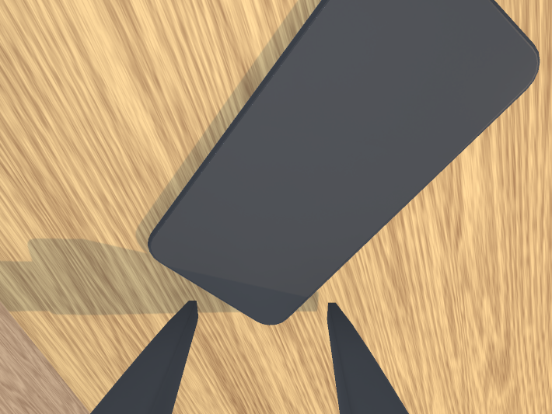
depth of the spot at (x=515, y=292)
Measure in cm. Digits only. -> 18.0
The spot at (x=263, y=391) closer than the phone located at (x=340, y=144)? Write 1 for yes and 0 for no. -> 0
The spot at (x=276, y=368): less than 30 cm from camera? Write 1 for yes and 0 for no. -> 1
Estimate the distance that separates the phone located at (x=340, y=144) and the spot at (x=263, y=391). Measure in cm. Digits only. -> 15.3
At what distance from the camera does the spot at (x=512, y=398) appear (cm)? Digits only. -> 21.2
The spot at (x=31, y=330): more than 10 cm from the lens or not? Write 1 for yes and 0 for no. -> 1
